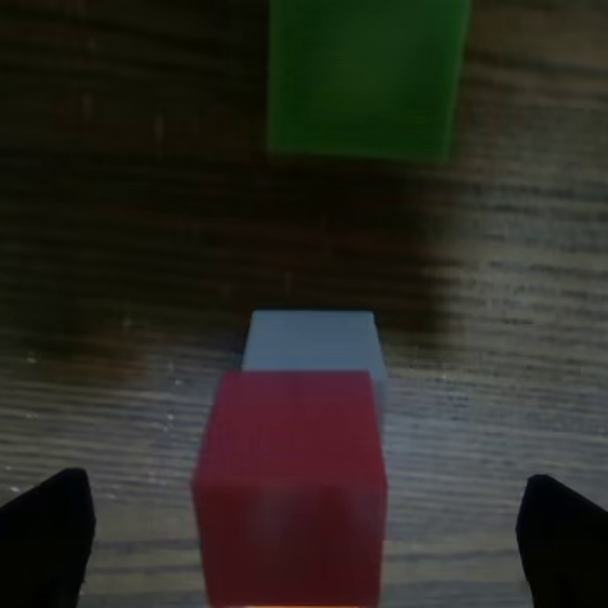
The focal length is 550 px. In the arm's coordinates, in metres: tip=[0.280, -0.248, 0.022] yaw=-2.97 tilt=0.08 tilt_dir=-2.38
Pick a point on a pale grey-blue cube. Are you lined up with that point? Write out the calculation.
Pale grey-blue cube: pixel (311, 343)
Where the gripper would land: (300, 507)
Error right in the picture ≈ 0.002 m
Error up in the picture ≈ 0.022 m
Picture right, in the arm's axes = (cos(yaw), sin(yaw)) = (cos(-2.97), sin(-2.97)) = (-0.985, -0.171)
Picture up, in the arm's axes = (-sin(yaw), cos(yaw)) = (0.171, -0.985)
Move = error right × picture right + error up × picture up = 0.002 × (-0.985, -0.171) + 0.022 × (0.171, -0.985) = (0.002, -0.022) m
Goal = tip + move = (0.280, -0.248) + (0.002, -0.022) = (0.282, -0.270) m
Length of the move = √(0.002² + (-0.022)²) = 0.022 m
Lined up (within 0.02 m)? 0.022 ≥ 0.02, so no
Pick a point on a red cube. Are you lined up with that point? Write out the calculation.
Red cube: pixel (289, 482)
Where the gripper would land: (300, 507)
Error right in the picture ≈ -0.001 m
Error up in the picture ≈ 0.022 m
Picture right, in the arm's axes = (cos(yaw), sin(yaw)) = (cos(-2.97), sin(-2.97)) = (-0.985, -0.171)
Picture up, in the arm's axes = (-sin(yaw), cos(yaw)) = (0.171, -0.985)
Move = error right × picture right + error up × picture up = -0.001 × (-0.985, -0.171) + 0.022 × (0.171, -0.985) = (0.005, -0.021) m
Goal = tip + move = (0.280, -0.248) + (0.005, -0.021) = (0.285, -0.269) m
Length of the move = √(0.005² + (-0.021)²) = 0.022 m
Lined up (within 0.02 m)? 0.022 ≥ 0.02, so no
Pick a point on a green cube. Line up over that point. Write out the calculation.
Green cube: pixel (365, 76)
Where the gripper would land: (300, 507)
Error right in the picture ≈ 0.009 m
Error up in the picture ≈ 0.069 m
Picture right, in the arm's axes = (cos(yaw), sin(yaw)) = (cos(-2.97), sin(-2.97)) = (-0.985, -0.171)
Picture up, in the arm's axes = (-sin(yaw), cos(yaw)) = (0.171, -0.985)
Move = error right × picture right + error up × picture up = 0.009 × (-0.985, -0.171) + 0.069 × (0.171, -0.985) = (0.003, -0.070) m
Goal = tip + move = (0.280, -0.248) + (0.003, -0.070) = (0.283, -0.318) m
Length of the move = √(0.003² + (-0.070)²) = 0.070 m
Lined up before the move (within 0.02 m)? 0.070 ≥ 0.02, so no
